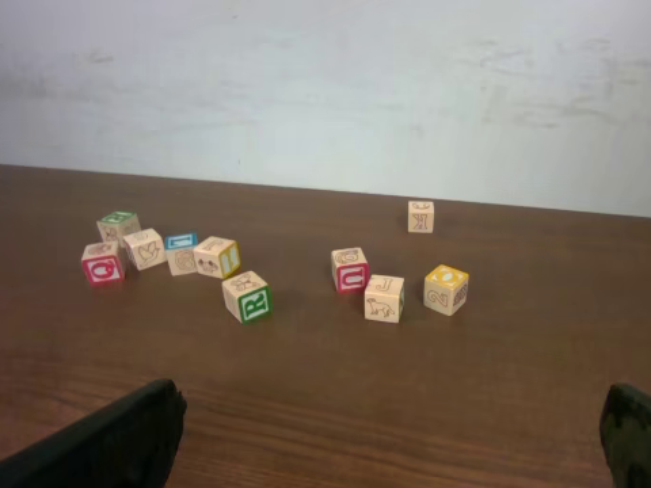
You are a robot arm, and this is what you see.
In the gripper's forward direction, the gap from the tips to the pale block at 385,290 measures 0.25 meters.
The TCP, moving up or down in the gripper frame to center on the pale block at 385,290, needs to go 0.12 meters down.
